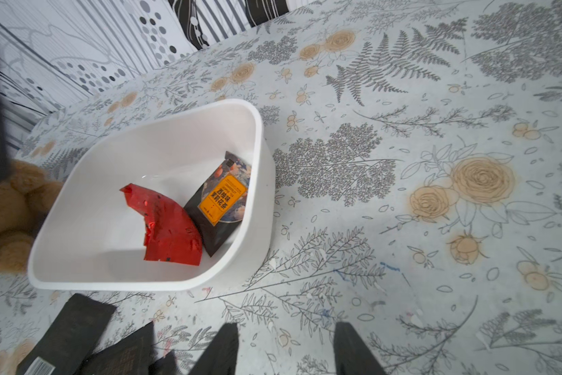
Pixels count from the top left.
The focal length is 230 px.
distance left right from fingers to the orange label at pixel 220,201?
a. left by 7.1 centimeters b. right by 7.1 centimeters
a
how far forward along the tool axis is the orange label at pixel 220,201 relative to the finger tips
a. 7.9 centimeters b. 15.4 centimeters c. 4.0 centimeters d. 30.1 centimeters
b
